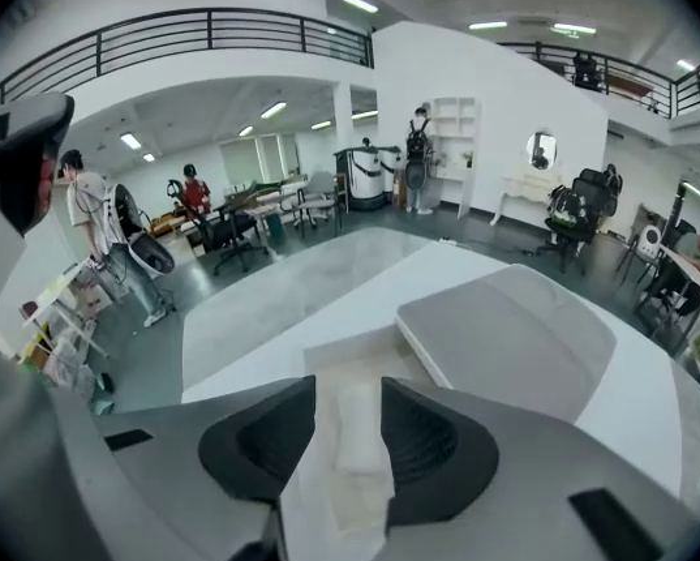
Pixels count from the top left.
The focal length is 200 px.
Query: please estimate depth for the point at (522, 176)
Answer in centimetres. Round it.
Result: Roughly 201 cm.
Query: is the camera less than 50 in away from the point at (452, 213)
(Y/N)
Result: N.
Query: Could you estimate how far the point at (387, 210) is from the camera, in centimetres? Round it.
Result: Roughly 308 cm.
